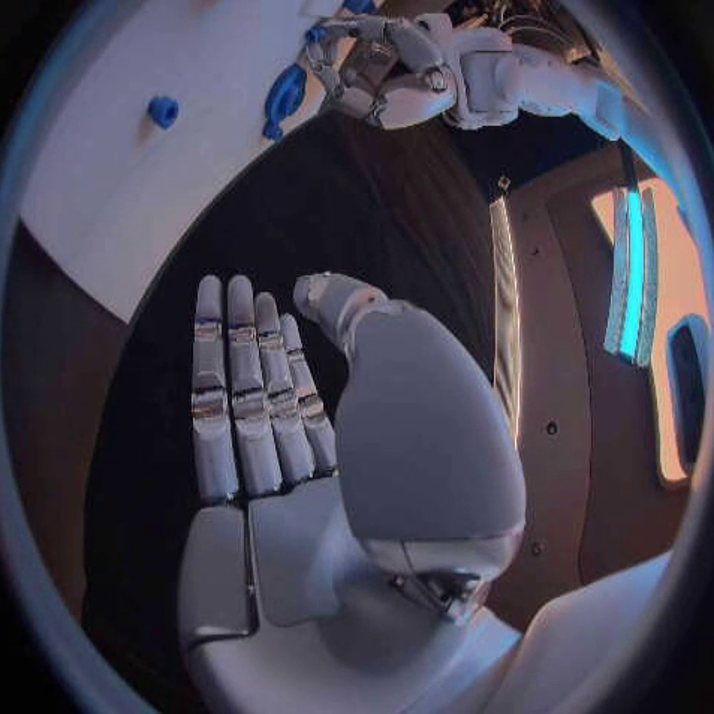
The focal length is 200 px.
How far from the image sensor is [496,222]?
198.5 cm

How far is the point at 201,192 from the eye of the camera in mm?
148

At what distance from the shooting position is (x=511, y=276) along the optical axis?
5.698 feet

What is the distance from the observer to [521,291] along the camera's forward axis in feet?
5.273

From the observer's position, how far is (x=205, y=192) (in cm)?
15.2

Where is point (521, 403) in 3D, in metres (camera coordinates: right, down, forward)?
(1.415, 0.318, 1.395)

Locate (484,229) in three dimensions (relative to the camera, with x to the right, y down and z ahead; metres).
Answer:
(1.348, -1.072, 1.744)

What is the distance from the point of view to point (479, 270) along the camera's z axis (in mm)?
1515

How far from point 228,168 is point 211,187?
1.13 inches

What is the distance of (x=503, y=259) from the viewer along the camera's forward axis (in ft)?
6.028

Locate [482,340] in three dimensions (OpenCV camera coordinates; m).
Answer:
(1.028, -0.107, 1.478)

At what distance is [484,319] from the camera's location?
152.5cm

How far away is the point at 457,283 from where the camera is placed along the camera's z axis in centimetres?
117.7
